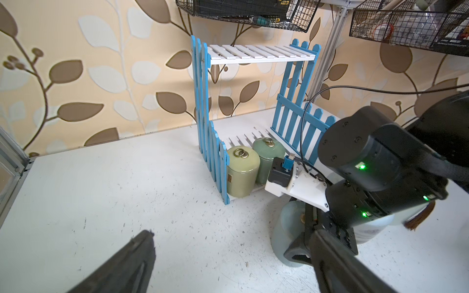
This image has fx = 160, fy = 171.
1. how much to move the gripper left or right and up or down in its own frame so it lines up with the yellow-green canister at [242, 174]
Move 0.7 inches to the right and 4.5 inches down.
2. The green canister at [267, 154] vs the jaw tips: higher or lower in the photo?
The green canister at [267, 154] is higher in the photo.
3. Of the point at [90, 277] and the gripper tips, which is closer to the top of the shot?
The gripper tips are closer to the top edge than the point at [90, 277].
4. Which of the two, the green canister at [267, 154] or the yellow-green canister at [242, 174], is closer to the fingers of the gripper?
It's the yellow-green canister.
